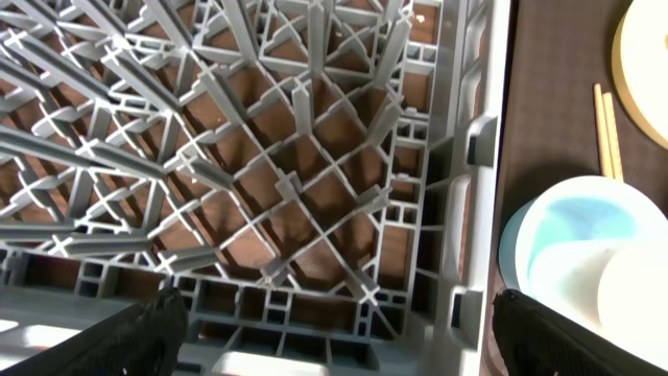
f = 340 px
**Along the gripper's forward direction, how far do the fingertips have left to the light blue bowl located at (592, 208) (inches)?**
6.1 in.

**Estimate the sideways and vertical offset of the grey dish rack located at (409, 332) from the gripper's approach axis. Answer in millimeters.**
Right by 53 mm and down by 126 mm.

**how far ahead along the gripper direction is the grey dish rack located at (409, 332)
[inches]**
4.0 in.

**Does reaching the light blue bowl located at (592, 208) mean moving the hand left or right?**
Right.

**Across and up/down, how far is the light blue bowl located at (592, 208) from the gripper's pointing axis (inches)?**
Right by 7.8 in and down by 2.2 in.

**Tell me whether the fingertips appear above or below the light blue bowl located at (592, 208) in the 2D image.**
Below.

